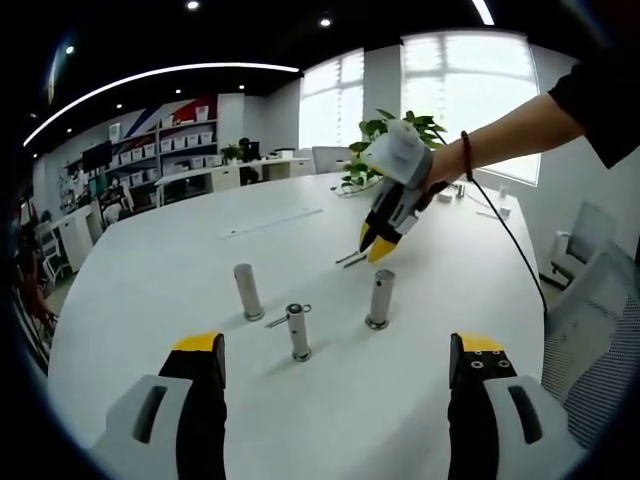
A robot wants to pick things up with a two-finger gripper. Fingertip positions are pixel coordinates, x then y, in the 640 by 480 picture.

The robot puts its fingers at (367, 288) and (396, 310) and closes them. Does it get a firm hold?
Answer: Yes

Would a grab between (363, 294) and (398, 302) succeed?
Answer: Yes

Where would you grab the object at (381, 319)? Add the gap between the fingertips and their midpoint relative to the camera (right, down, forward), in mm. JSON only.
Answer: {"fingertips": [[360, 296], [400, 300]], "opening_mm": 42, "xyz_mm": [48, 56, 207]}

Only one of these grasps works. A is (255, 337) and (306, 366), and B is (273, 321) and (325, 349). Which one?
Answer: B

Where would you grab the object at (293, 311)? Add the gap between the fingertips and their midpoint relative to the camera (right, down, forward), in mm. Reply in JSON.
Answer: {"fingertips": [[277, 336], [319, 332]], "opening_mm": 36, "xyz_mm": [-29, 77, 166]}

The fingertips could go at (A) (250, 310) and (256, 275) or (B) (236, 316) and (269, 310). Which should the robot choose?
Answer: A

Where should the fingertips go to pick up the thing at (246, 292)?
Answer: [[223, 293], [274, 290]]

